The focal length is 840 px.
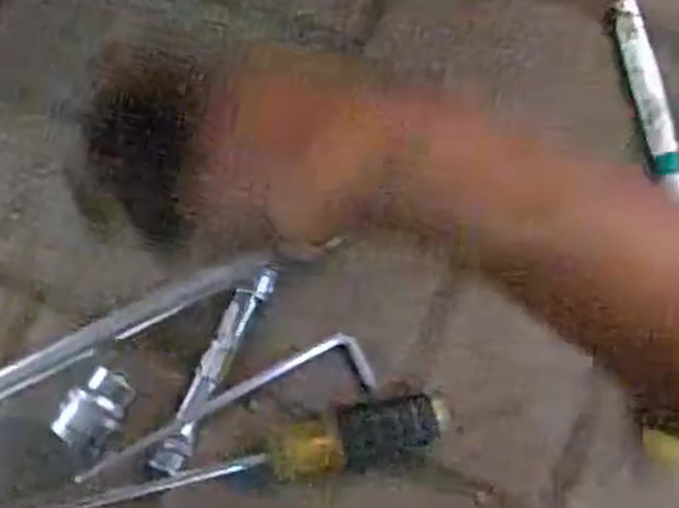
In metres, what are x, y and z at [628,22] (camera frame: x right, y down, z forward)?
(0.184, -0.148, 0.551)

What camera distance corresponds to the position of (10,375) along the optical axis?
460mm

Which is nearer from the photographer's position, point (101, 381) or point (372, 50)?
point (101, 381)

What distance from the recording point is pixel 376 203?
52.5 centimetres

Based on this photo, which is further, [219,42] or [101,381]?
[219,42]

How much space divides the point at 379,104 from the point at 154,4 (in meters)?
0.155

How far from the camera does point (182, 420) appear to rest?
0.478 meters

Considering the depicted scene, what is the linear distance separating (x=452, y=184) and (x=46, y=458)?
29.1 cm

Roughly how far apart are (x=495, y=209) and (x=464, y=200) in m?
0.025

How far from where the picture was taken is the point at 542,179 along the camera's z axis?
0.550 m

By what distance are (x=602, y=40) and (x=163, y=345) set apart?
33.9 centimetres

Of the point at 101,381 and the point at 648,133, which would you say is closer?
the point at 101,381

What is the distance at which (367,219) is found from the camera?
52.4 centimetres

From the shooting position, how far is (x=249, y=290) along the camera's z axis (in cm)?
49.0

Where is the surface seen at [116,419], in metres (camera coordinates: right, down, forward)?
(-0.122, 0.091, 0.457)

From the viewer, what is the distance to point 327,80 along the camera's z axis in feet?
1.753

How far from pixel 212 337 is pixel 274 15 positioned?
208mm

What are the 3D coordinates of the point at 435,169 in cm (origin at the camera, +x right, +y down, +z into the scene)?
(6.0, -5.3, 53.1)

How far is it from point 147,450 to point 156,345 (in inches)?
2.28

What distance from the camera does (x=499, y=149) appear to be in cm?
54.4

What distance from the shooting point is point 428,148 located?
531mm
